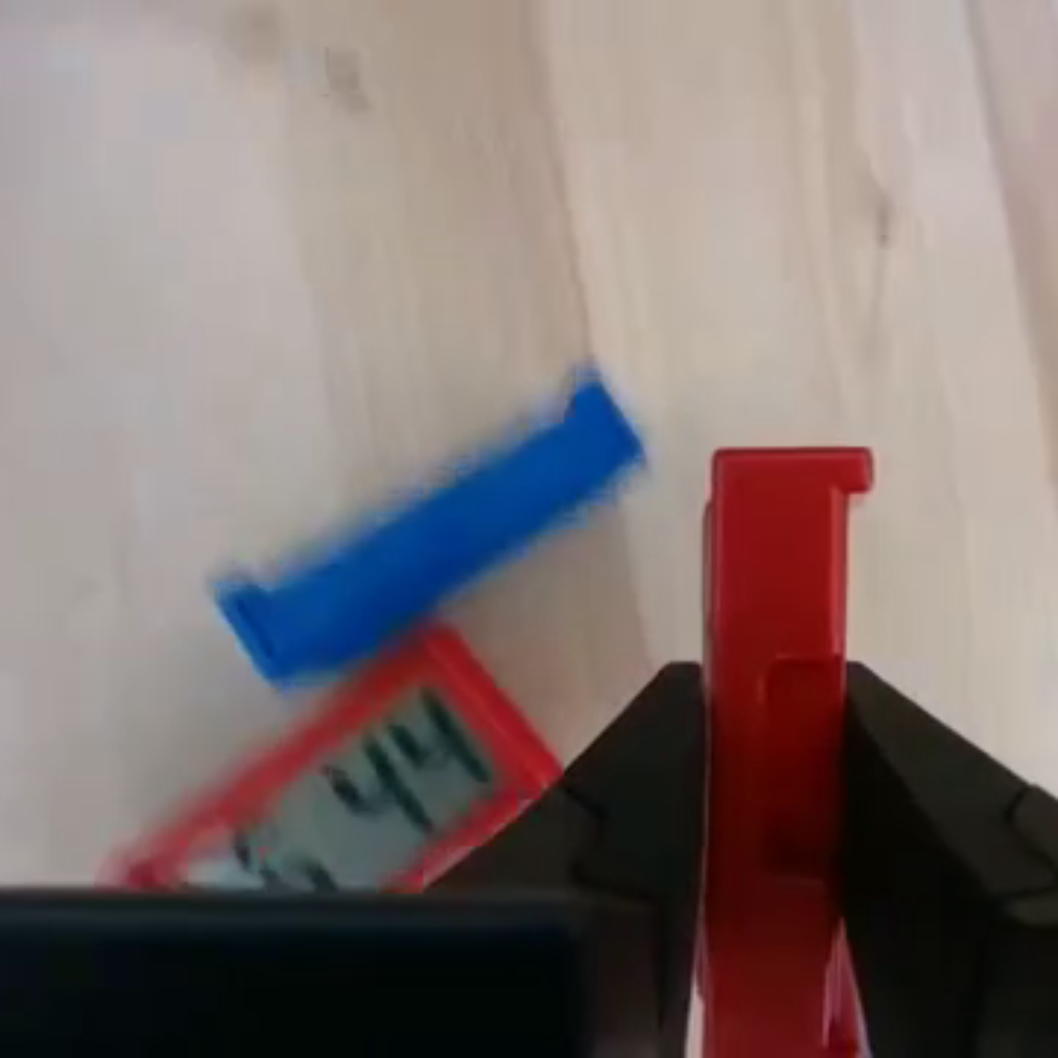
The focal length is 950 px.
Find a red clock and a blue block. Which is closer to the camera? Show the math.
Red clock: at (412, 765), depth ≈ 14.6 cm
Blue block: at (315, 618), depth ≈ 12.5 cm
Comparison: 12.5 < 14.6
Closer: blue block
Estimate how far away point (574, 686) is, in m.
0.169
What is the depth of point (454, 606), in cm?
16.4
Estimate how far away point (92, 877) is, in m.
0.147
